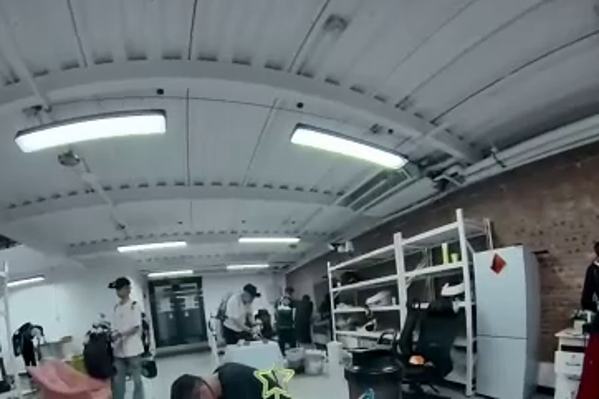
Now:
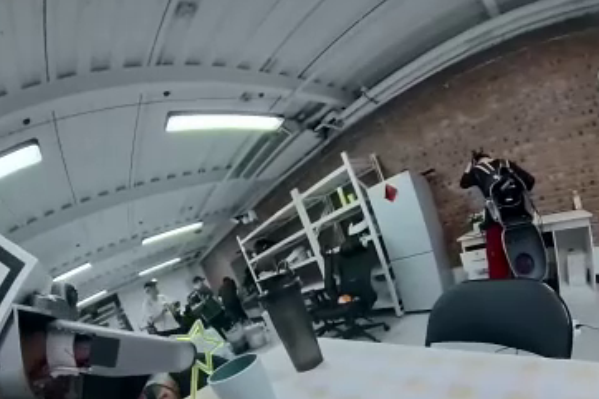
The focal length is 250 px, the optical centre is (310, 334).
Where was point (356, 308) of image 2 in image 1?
[427, 374]
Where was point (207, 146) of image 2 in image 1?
[325, 168]
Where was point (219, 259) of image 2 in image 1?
[304, 277]
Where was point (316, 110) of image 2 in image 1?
[441, 160]
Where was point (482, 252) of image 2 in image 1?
[579, 356]
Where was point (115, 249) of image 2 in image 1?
[212, 237]
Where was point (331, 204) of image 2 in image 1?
[430, 258]
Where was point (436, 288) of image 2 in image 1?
[517, 380]
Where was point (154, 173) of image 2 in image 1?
[269, 179]
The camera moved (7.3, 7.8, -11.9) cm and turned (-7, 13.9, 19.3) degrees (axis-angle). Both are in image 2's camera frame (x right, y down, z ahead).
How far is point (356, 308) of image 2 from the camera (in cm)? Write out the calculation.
Same point in image 1: (427, 374)
Lens distortion: too large to triangulate
Depth ~ 248.9 cm
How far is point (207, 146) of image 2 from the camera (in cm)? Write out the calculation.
Same point in image 1: (325, 168)
Lens distortion: too large to triangulate
Depth ~ 255.7 cm
